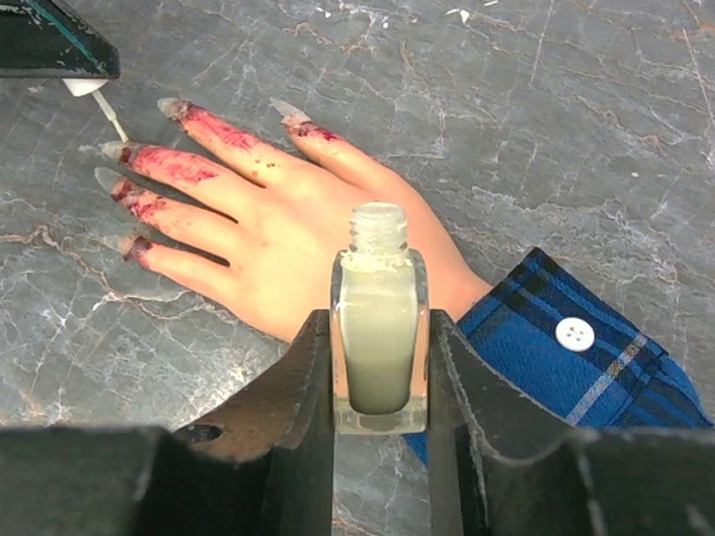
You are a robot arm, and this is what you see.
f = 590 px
(1) How far back from the lens is the surface at (x=681, y=42)?
Solution: About 29.3 cm
(2) What's the z-distance of the surface at (x=304, y=98) from the camera?
Solution: About 28.9 cm
(3) Which of these two is further from the camera: the surface at (x=239, y=257), the surface at (x=452, y=113)?
Solution: The surface at (x=452, y=113)
(4) How far do you reckon the surface at (x=189, y=259) is from the surface at (x=544, y=362)?
Solution: About 14.1 cm
(5) how far away is the surface at (x=544, y=362) from the camera in this shot
Solution: About 18.5 cm
